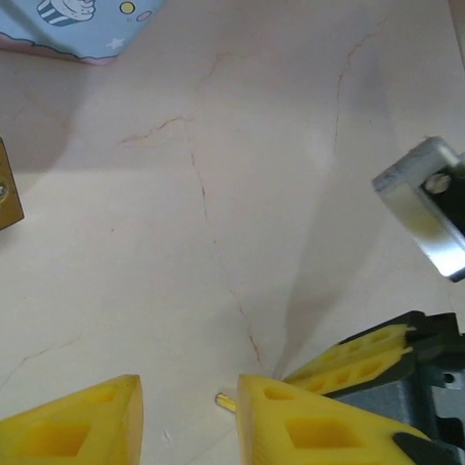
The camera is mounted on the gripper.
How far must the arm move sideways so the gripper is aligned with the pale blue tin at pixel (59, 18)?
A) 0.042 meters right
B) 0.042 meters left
B

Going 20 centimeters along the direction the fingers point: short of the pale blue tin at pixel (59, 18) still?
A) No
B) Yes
A

